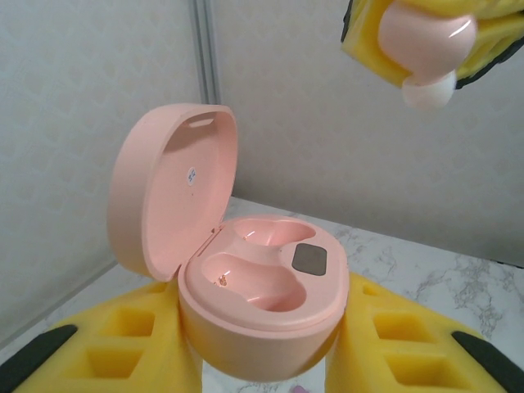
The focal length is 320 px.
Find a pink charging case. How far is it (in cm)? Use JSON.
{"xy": [263, 278], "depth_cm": 7.8}
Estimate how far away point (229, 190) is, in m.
0.109
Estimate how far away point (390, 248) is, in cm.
61.0
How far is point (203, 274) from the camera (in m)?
0.072
